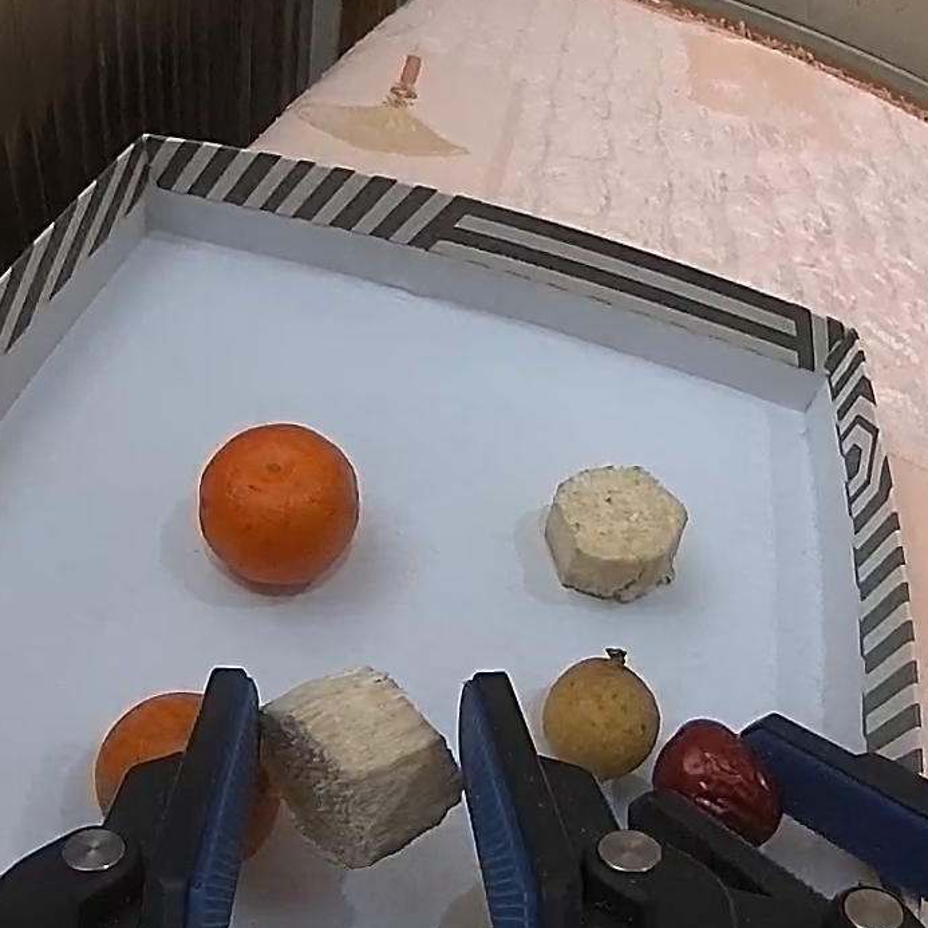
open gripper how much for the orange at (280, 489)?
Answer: 1.3 inches
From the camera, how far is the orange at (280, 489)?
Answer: 6.4 inches
